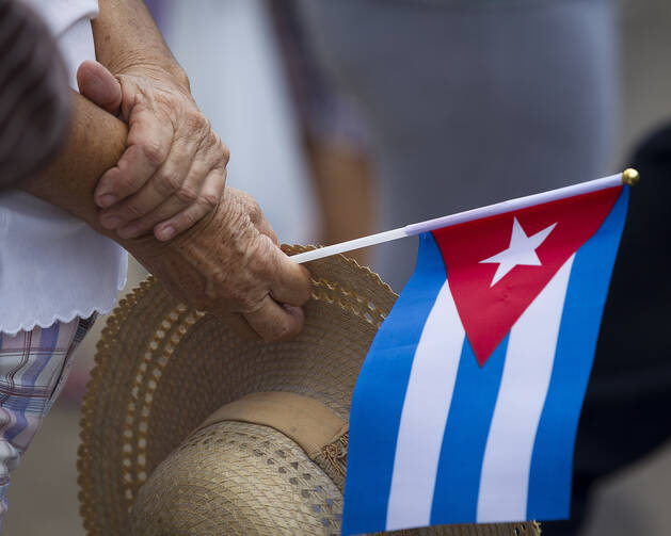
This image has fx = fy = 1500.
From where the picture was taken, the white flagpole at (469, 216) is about 37.2 inches away.
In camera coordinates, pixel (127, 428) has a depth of 42.2 inches.
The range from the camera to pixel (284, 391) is 39.8 inches.
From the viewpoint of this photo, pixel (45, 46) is 28.0 inches away.
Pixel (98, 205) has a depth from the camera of 35.6 inches.
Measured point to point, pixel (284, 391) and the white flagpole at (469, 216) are 7.0 inches apart.
